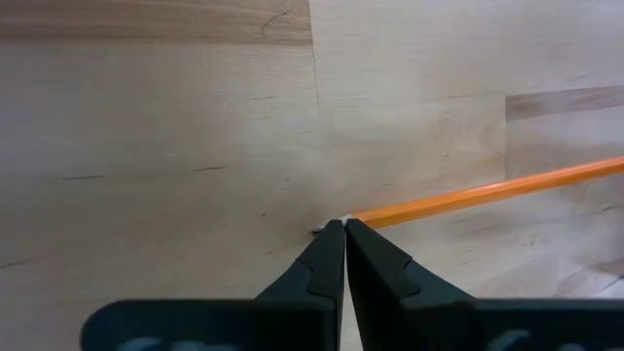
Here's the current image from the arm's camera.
> distance from camera to the surface at [64, 69]? (Unit: centimeters)
~7.7 cm.
> distance from camera to the surface at [563, 336]? (Unit: centimeters)
~3.6 cm.
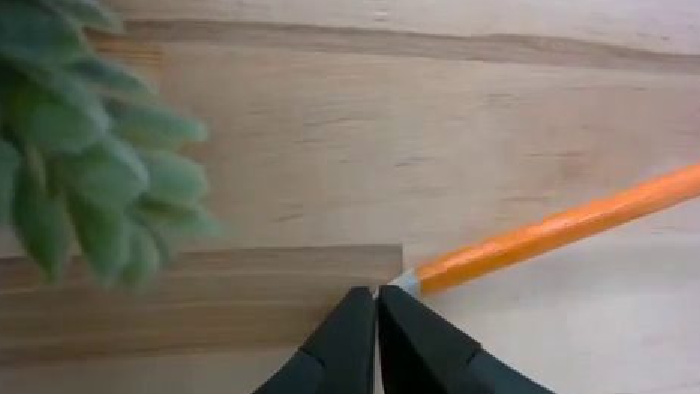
> distance from camera to the surface at [456, 180]? (Unit: centimeters)
~12.0 cm.
> distance from camera to the surface at [562, 86]? (Unit: centimeters)
~12.9 cm.
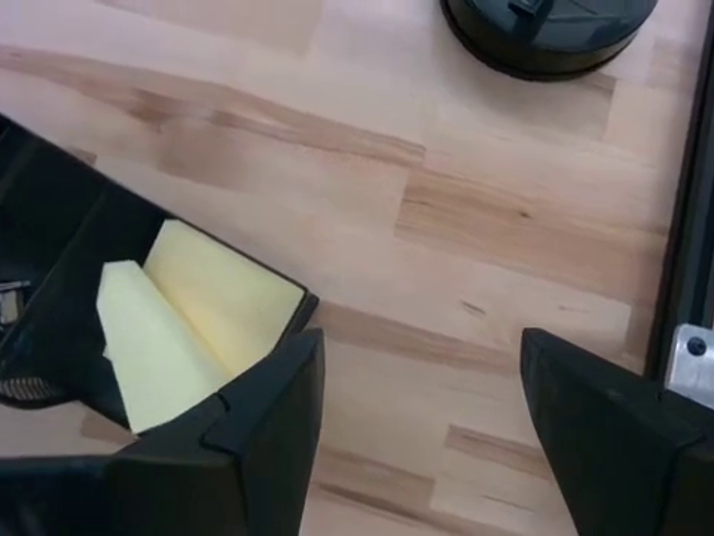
> distance from camera to the surface at [82, 249]? (Unit: centimeters)
~22.3 cm.
> distance from camera to the surface at [592, 335]? (Unit: centimeters)
~25.7 cm.
